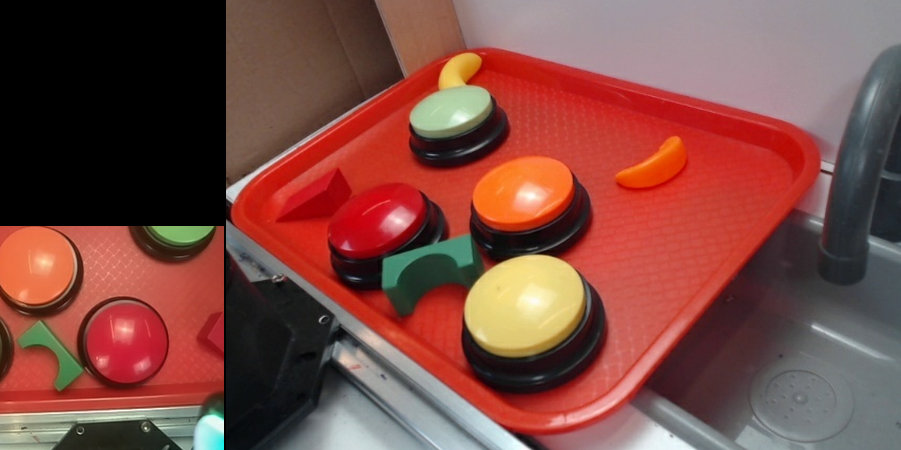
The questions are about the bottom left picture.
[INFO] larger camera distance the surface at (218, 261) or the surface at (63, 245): the surface at (218, 261)
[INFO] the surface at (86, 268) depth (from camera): 30.5 cm
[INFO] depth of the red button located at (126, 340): 27.2 cm
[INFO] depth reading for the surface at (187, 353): 31.2 cm
